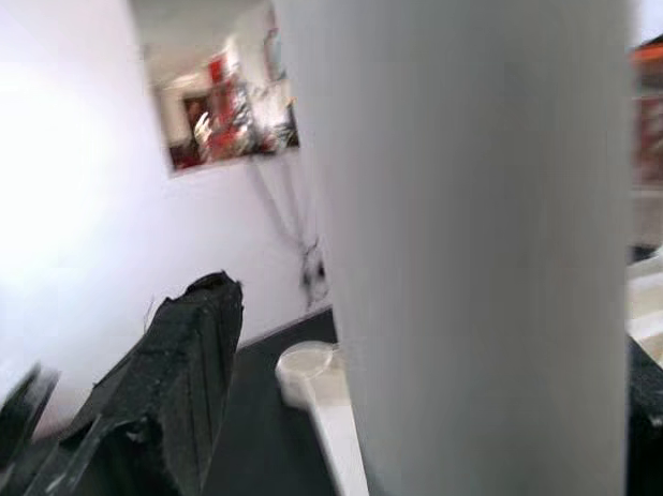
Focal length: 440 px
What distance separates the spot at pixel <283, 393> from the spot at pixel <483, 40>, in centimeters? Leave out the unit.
46.9
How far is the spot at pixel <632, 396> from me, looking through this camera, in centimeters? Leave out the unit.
6.1
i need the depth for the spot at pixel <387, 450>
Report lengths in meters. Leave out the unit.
0.066
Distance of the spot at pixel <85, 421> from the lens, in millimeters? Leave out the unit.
62
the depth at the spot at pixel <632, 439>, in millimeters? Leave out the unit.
61
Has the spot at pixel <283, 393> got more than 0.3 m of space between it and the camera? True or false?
true
